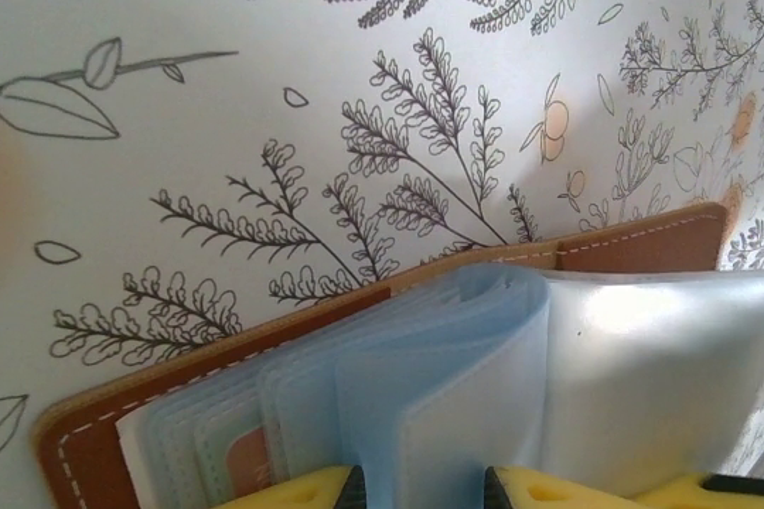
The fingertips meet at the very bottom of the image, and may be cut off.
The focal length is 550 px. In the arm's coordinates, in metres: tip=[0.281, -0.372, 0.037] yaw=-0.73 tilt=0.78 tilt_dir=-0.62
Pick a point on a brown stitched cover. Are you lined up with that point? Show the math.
Brown stitched cover: at (78, 444)
Spot straight below the gripper: (425, 490)
Error right in the picture ≈ -0.043 m
Error up in the picture ≈ 0.022 m
Picture right, in the arm's axes = (cos(yaw), sin(yaw)) = (cos(-0.73), sin(-0.73)) = (0.745, -0.667)
Picture up, in the arm's axes = (-sin(yaw), cos(yaw)) = (0.667, 0.745)
Move = error right × picture right + error up × picture up = -0.043 × (0.745, -0.667) + 0.022 × (0.667, 0.745) = (-0.017, 0.045) m
Goal = tip + move = (0.281, -0.372) + (-0.017, 0.045) = (0.264, -0.327) m
Distance to move = √((-0.017)² + 0.045²) = 0.048 m
Lined up (within 0.02 m)? 0.048 ≥ 0.02, so no
